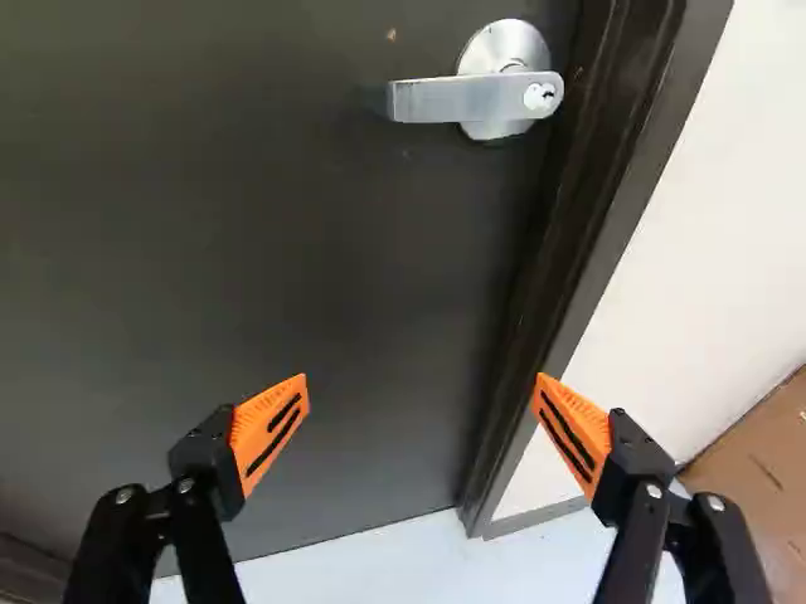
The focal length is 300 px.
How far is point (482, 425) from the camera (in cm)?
56.5
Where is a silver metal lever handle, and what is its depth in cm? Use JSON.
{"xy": [508, 95], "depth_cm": 20.3}
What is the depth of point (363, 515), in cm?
74.3
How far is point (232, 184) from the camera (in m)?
0.258
